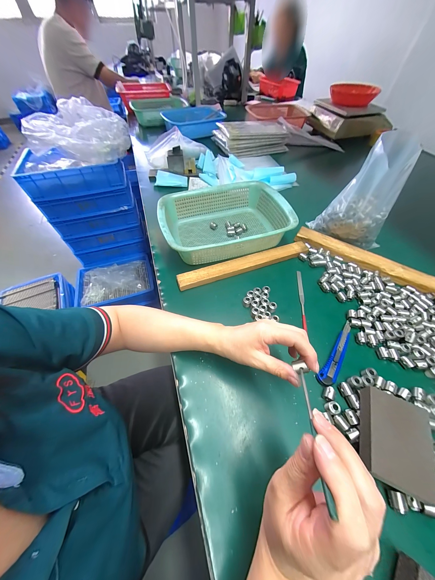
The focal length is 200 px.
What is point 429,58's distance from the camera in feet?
3.560

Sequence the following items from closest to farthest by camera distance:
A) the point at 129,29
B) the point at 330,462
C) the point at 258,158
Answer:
the point at 330,462 < the point at 258,158 < the point at 129,29

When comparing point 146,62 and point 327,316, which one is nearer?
point 327,316

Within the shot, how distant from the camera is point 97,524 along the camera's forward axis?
0.173 metres

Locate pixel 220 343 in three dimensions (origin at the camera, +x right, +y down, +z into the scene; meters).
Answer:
(0.004, 0.072, 0.267)

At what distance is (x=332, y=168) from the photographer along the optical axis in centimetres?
91.0

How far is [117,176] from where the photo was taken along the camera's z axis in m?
0.841

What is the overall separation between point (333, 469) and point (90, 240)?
1.219 metres

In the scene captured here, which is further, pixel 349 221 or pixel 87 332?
pixel 349 221

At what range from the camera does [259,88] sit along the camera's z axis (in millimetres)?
1311

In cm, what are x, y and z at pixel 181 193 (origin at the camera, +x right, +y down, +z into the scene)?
(-8.9, -24.0, 49.5)

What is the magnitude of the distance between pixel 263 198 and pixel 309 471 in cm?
53.6

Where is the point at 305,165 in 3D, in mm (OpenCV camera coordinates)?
(408, -576, 919)

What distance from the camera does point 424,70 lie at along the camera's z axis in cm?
113.3

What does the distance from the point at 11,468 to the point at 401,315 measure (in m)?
0.535

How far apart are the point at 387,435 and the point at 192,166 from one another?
2.617 ft

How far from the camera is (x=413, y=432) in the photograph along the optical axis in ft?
0.789

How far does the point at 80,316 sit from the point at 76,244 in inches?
37.27

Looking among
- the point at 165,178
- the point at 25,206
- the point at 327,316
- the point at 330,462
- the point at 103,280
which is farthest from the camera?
the point at 25,206

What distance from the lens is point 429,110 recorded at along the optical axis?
129.5 centimetres

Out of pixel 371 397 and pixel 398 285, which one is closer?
pixel 371 397

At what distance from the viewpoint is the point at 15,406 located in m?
0.170

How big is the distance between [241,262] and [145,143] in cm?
96.7
